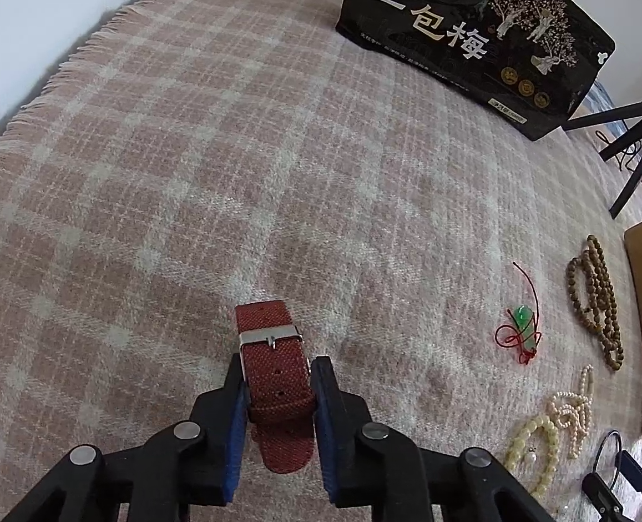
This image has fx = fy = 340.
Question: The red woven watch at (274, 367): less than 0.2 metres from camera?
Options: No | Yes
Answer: Yes

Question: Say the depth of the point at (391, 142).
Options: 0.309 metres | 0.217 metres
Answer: 0.217 metres

